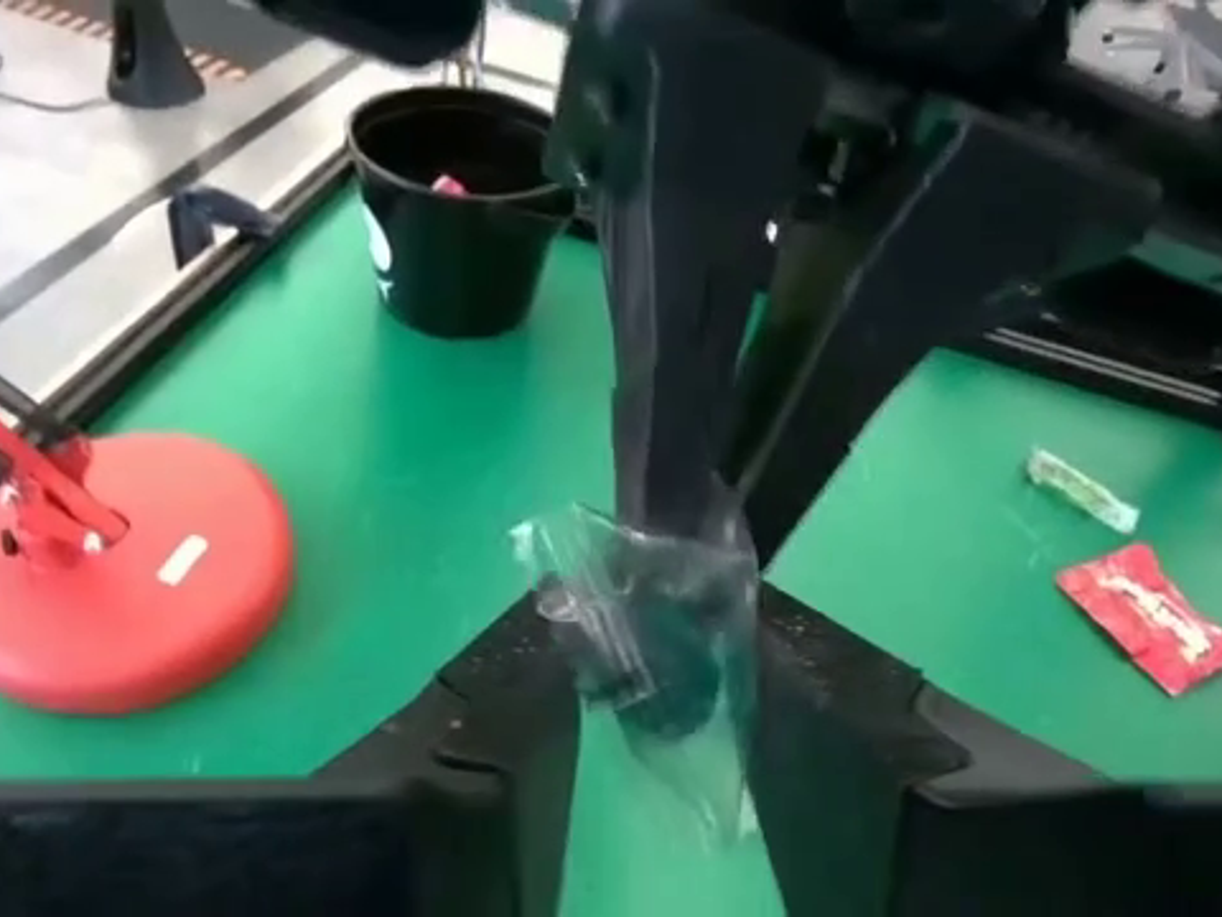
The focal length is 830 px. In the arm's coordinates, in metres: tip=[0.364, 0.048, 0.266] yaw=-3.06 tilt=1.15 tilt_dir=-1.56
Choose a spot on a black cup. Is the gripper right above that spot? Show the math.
Black cup: at (459, 205)
Going straight down, the gripper lands at: (656, 609)
Offset right in the picture: about -0.058 m
Offset up in the picture: about 0.381 m
Picture right, in the arm's axes = (cos(yaw), sin(yaw)) = (cos(-3.06), sin(-3.06)) = (-0.997, -0.082)
Picture up, in the arm's axes = (-sin(yaw), cos(yaw)) = (0.082, -0.997)
Move = offset right * picture right + offset up * picture up = -0.058 * (-0.997, -0.082) + 0.381 * (0.082, -0.997) = (0.089, -0.375) m
Goal = tip + move = (0.364, 0.048) + (0.089, -0.375) = (0.453, -0.327) m
Distance to move = sqrt(0.089^2 + (-0.375)^2) = 0.385 m
Lined up (within 0.02 m)? 0.385 >= 0.02, so no
